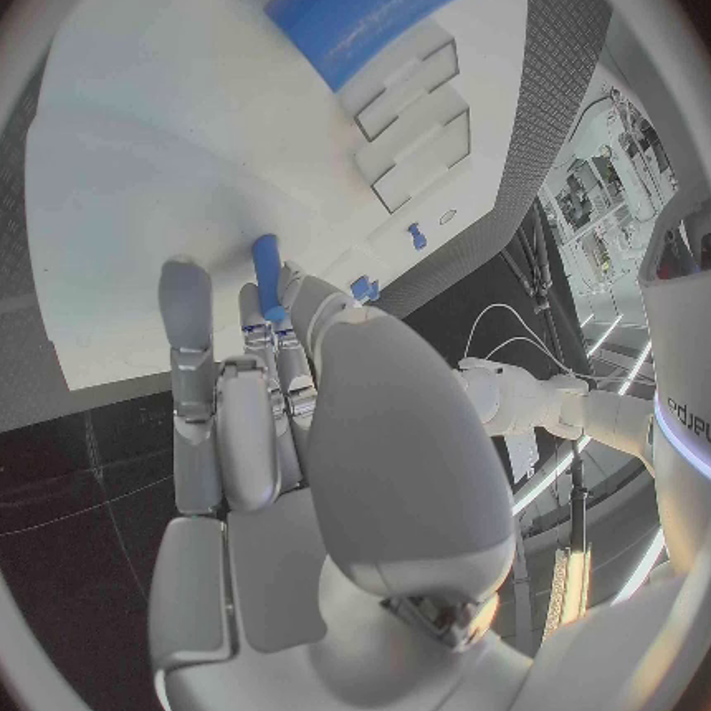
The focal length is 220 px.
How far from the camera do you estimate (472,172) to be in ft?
0.551

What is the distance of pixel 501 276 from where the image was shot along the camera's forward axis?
659mm

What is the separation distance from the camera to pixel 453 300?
0.728 meters

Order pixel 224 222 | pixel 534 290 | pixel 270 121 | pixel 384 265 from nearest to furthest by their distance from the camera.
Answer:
pixel 270 121, pixel 224 222, pixel 384 265, pixel 534 290

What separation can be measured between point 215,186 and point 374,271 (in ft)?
0.682

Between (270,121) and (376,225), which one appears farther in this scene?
(376,225)

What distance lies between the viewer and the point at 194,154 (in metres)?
0.062

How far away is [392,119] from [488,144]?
4.80 inches

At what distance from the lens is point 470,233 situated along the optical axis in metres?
0.333

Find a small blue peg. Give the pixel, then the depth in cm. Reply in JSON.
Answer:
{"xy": [265, 271], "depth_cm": 11.4}

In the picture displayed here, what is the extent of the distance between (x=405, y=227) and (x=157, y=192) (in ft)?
0.656

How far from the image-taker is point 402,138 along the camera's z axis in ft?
0.310

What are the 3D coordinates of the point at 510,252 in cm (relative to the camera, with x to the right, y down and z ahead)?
(53.7, -28.2, 64.0)

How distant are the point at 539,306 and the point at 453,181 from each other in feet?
2.171

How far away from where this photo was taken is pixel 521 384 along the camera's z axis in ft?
1.182

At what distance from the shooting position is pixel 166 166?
0.058 meters

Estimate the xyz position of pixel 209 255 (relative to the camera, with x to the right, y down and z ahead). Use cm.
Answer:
(-8.7, -4.8, 11.1)

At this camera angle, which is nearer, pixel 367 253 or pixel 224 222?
pixel 224 222
